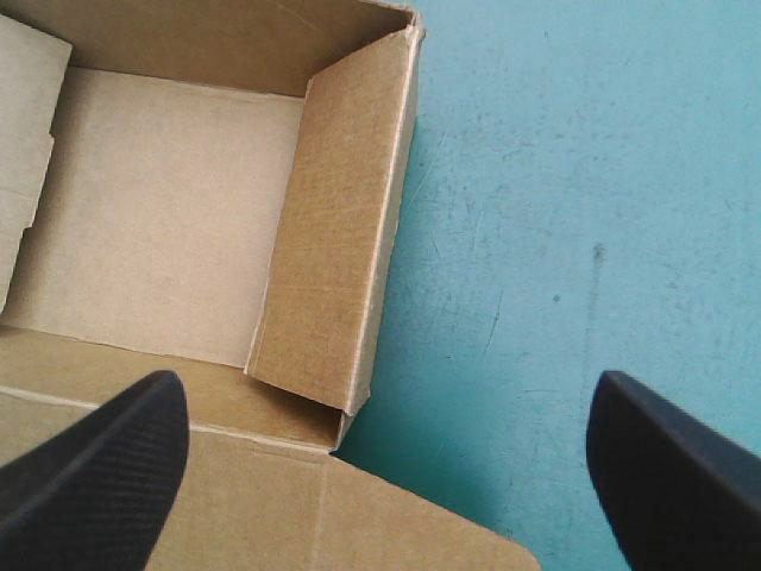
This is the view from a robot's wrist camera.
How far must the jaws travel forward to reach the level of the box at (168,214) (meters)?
0.258 meters

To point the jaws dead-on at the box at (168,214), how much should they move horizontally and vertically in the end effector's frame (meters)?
0.137 meters left, 0.034 meters down

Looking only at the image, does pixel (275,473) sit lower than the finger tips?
yes

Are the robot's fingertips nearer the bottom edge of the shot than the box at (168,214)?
yes

